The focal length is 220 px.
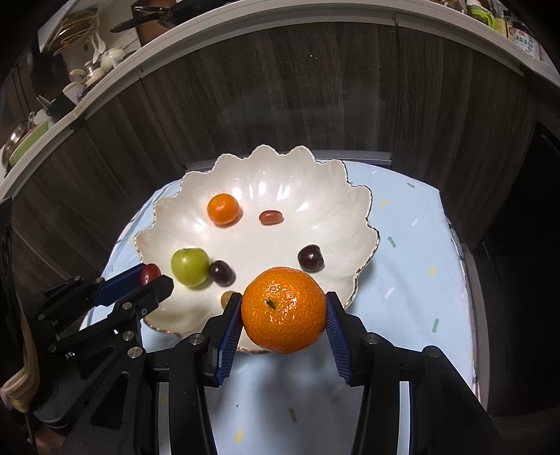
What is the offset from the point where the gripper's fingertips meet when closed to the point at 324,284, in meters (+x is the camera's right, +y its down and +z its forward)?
(0.041, 0.007, 0.084)

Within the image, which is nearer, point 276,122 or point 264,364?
point 264,364

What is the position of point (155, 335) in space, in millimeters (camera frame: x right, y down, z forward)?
(-161, 119, 220)

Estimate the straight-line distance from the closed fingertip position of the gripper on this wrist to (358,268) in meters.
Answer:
0.078

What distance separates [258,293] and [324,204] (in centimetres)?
19.0

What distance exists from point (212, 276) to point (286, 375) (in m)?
0.133

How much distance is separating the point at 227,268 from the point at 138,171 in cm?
65.2

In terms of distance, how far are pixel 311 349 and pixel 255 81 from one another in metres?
0.476

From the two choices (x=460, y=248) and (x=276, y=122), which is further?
(x=276, y=122)

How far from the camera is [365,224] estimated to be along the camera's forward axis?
0.199 m

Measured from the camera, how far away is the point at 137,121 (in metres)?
0.447

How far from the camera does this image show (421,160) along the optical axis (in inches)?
16.66

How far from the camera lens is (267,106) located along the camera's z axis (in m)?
0.406

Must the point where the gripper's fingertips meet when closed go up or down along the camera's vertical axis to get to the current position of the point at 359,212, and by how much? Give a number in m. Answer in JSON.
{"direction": "up", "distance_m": 0.066}

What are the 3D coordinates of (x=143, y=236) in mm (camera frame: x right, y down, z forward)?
(-182, -6, 239)

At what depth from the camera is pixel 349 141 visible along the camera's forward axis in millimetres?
440

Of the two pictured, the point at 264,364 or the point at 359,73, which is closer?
the point at 264,364

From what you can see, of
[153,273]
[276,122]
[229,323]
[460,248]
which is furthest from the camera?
[276,122]

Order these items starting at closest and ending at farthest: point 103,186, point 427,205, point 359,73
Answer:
point 427,205 < point 359,73 < point 103,186

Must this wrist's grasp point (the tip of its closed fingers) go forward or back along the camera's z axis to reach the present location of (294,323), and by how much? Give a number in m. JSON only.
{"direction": "back", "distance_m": 0.036}

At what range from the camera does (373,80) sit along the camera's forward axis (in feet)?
1.015

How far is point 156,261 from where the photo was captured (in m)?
0.240

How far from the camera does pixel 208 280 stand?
0.826 feet

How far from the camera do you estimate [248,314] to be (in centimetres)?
10.0

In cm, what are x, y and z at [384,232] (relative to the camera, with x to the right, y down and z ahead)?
(12.8, -1.1, 25.2)

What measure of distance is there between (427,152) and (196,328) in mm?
564

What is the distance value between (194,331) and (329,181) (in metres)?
0.228
